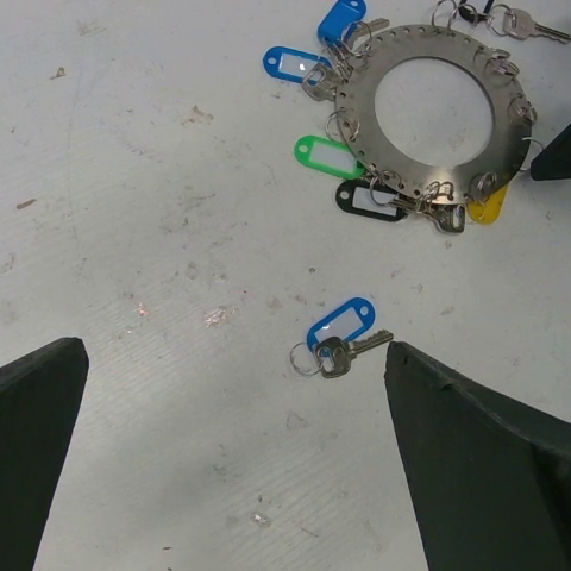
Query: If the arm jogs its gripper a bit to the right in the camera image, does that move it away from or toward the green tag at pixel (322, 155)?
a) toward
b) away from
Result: a
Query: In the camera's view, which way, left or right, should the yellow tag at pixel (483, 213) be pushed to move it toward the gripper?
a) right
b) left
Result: b
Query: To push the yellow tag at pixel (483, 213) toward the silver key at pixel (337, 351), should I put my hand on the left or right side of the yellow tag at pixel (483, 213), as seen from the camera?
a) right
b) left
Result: a
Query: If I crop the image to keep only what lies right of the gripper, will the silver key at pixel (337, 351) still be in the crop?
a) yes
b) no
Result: a
